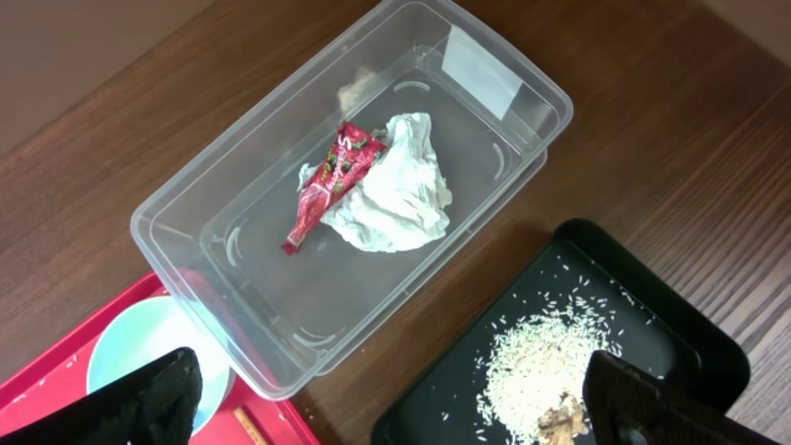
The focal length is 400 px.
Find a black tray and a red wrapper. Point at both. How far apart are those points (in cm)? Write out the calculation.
Black tray: pixel (676, 346), depth ≈ 36.1 cm
Red wrapper: pixel (355, 150), depth ≈ 38.0 cm
Gap across the image ≈ 34.5 cm
Depth gap = 38.0 - 36.1 = 1.9 cm
Straight-line distance = √(gap across the image² + depth gap²) = √(34.5² + 1.9²) = 34.6 cm
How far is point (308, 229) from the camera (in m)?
0.380
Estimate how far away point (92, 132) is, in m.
0.445
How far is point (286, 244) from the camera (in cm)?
38.3
